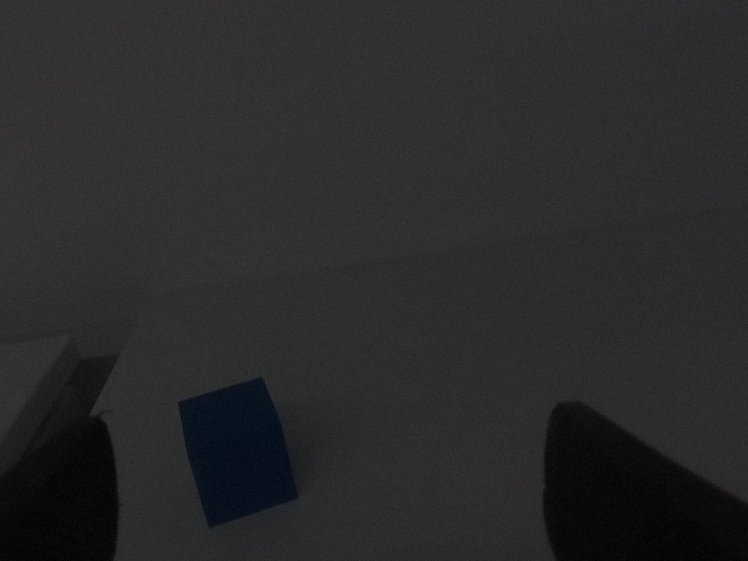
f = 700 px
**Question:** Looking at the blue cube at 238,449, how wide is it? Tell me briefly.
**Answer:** The blue cube at 238,449: about 1.9 in.

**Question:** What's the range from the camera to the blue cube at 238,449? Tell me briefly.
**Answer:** Depth: 14.1 in.

